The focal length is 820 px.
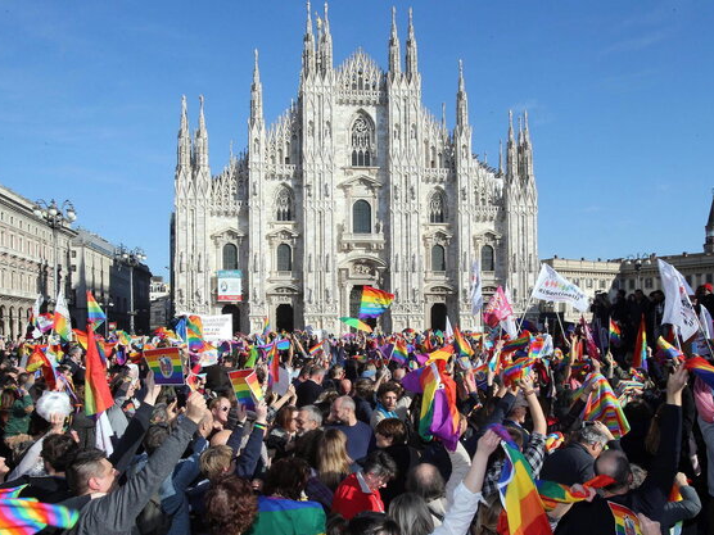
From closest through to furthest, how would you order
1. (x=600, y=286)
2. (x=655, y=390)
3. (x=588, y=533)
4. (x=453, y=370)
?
(x=588, y=533) → (x=655, y=390) → (x=453, y=370) → (x=600, y=286)

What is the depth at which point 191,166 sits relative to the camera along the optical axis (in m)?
49.2

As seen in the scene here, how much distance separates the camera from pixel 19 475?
568cm

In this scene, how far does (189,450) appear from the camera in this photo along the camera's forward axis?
620 cm

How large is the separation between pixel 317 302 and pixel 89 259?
28.3 m

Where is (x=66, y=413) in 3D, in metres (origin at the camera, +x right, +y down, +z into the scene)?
(-2.38, 1.20, 6.80)

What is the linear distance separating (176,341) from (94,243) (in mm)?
61580

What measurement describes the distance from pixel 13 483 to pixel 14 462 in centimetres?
131

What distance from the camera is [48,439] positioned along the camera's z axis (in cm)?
530

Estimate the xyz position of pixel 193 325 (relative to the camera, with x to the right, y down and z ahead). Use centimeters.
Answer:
(-326, 115, 1648)

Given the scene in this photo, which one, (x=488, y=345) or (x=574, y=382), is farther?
(x=488, y=345)

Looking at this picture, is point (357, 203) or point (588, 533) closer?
point (588, 533)

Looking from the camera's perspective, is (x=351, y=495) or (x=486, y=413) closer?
(x=351, y=495)

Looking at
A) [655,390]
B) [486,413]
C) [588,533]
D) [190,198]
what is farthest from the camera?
[190,198]

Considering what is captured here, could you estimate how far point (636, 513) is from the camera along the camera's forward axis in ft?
13.7

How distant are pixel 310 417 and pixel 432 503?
2044 millimetres

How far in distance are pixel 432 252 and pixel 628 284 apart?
106 feet

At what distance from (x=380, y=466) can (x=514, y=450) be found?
1.11 m

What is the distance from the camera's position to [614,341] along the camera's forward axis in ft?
55.9

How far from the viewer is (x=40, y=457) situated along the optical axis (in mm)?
5833

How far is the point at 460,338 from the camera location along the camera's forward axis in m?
14.9

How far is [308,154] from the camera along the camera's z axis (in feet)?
161

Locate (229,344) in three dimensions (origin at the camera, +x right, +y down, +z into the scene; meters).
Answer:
(-3.35, 2.02, 21.66)
